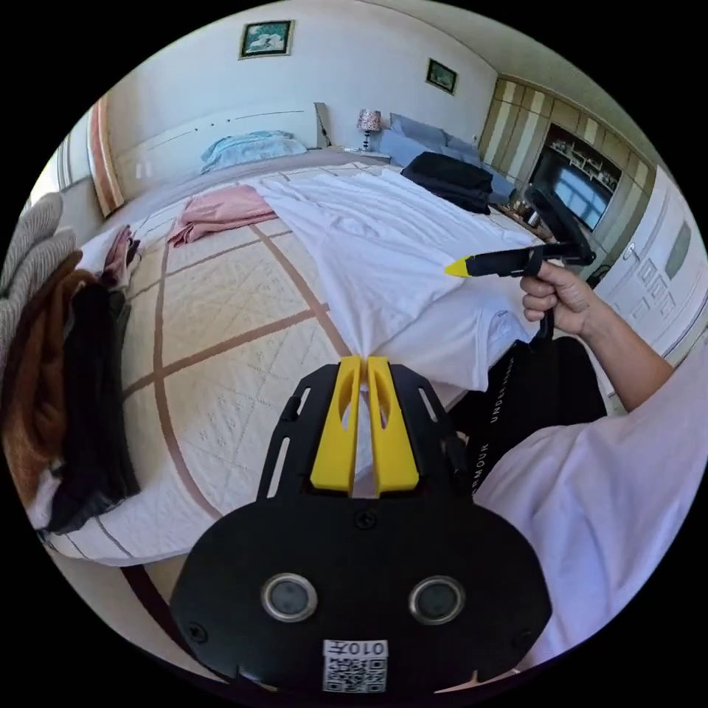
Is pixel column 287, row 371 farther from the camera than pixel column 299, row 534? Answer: Yes.
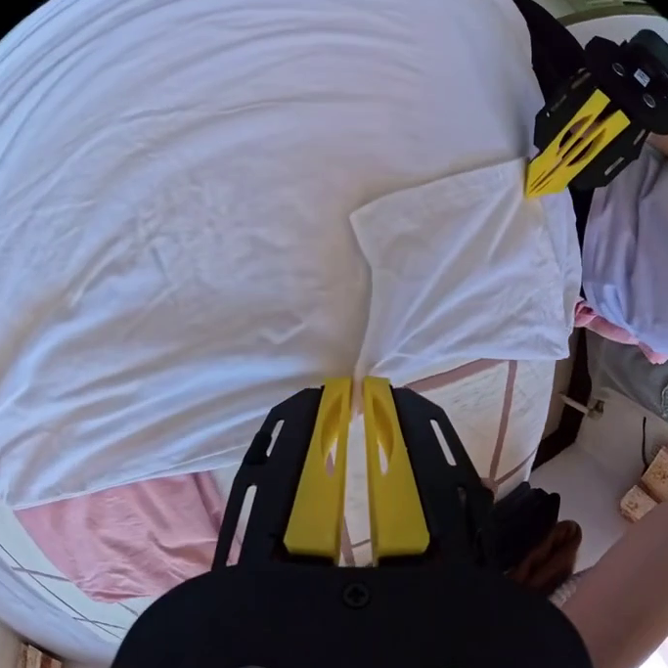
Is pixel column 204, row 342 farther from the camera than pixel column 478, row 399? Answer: No.
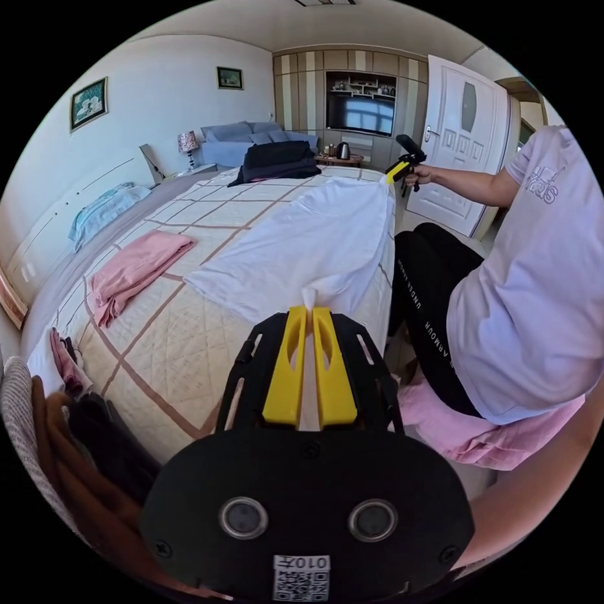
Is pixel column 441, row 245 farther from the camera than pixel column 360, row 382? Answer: Yes.
